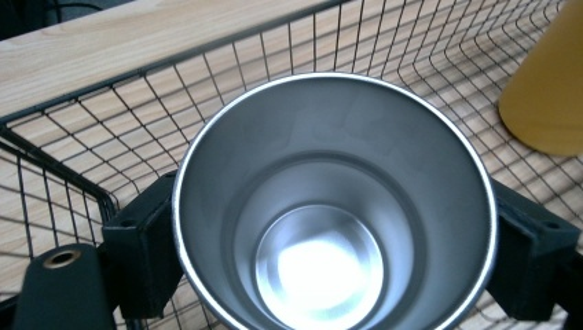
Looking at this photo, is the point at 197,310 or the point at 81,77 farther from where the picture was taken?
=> The point at 81,77
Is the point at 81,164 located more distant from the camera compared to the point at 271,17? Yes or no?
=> No
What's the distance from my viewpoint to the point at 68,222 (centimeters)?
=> Roughly 16.9 centimeters
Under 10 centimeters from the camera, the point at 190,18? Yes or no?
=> No
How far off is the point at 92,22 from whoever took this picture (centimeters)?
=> Roughly 24.3 centimeters
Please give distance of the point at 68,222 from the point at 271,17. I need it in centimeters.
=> Roughly 20.0 centimeters
